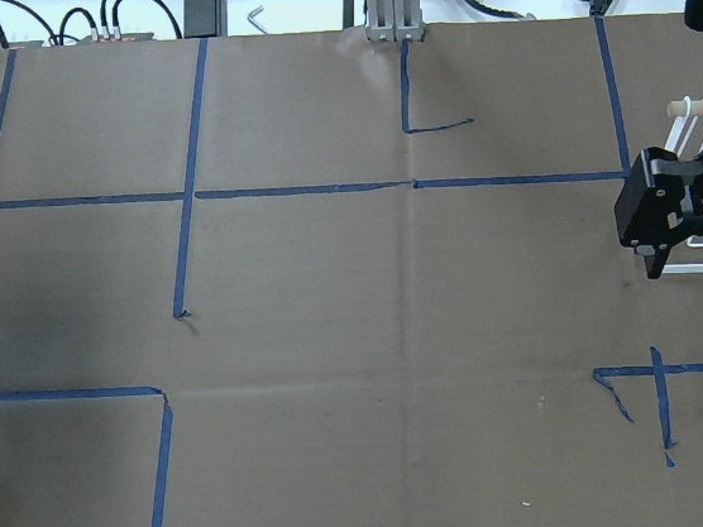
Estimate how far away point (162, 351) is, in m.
0.911
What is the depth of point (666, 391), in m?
0.865
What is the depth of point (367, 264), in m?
0.944
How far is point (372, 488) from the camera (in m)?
0.838
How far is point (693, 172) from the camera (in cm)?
47.6
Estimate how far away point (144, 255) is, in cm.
96.3
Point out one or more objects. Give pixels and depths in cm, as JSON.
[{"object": "aluminium frame post", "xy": [393, 13], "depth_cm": 103.2}, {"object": "black power adapter", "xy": [204, 0], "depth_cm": 121.7}]
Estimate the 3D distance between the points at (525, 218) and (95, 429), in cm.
50.0
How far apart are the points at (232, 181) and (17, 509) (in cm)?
42.1
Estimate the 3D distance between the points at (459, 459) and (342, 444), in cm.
11.6
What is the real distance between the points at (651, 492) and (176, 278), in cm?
53.5
